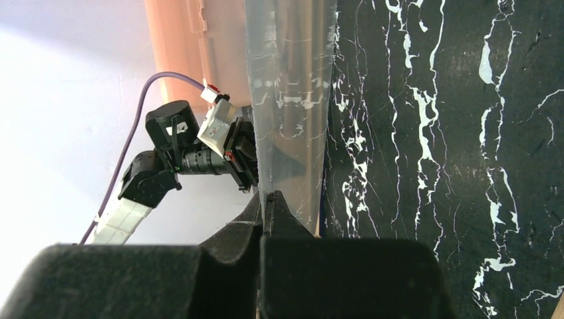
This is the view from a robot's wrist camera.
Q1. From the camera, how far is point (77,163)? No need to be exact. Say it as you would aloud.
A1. Seventy-eight centimetres.

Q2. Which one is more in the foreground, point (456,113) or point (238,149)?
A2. Point (456,113).

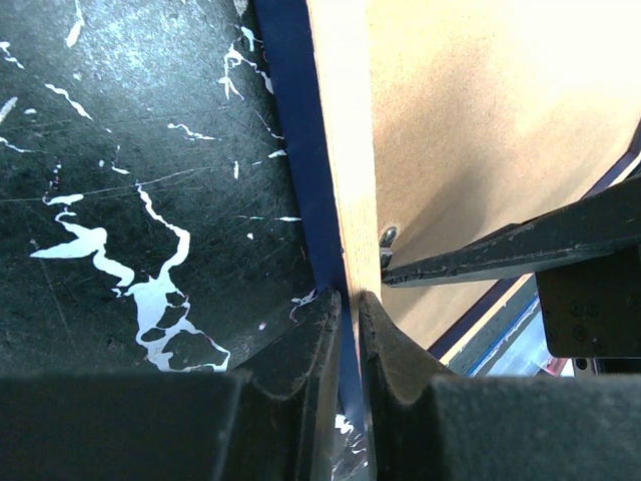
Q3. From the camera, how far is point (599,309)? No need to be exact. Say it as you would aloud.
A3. Fifteen centimetres.

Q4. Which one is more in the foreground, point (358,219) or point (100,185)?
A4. Point (100,185).

